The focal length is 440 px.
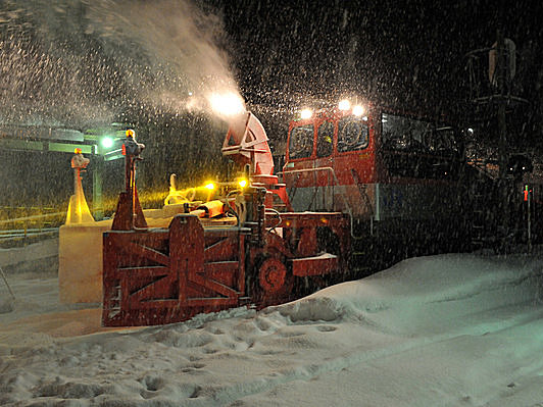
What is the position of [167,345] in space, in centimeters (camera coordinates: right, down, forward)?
(-109, 149, 463)

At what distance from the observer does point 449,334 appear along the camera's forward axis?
4.80 metres

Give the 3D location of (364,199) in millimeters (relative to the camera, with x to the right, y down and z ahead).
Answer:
(1560, -68, 7436)

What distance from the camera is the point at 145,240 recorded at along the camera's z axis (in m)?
5.40

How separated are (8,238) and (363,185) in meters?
13.4

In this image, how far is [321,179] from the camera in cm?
820

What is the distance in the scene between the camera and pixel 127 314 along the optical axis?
206 inches

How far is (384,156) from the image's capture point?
754 centimetres

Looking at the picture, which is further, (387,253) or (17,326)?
(387,253)

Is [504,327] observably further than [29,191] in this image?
No

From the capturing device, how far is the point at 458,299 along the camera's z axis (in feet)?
20.3

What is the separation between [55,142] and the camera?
58.9 ft

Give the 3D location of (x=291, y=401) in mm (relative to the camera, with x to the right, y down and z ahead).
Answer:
(139, 1385, 3104)

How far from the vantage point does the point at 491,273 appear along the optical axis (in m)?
7.01

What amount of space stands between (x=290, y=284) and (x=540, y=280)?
4268mm

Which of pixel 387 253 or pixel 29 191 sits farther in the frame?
pixel 29 191

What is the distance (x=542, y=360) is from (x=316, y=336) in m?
2.05

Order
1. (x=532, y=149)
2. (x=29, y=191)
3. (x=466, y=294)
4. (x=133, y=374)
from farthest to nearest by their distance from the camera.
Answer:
1. (x=29, y=191)
2. (x=532, y=149)
3. (x=466, y=294)
4. (x=133, y=374)

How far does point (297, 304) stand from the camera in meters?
5.50

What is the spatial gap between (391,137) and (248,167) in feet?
8.99

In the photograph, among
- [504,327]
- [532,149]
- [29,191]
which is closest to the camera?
[504,327]

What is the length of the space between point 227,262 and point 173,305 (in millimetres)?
863

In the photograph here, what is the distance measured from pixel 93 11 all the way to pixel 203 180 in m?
14.7
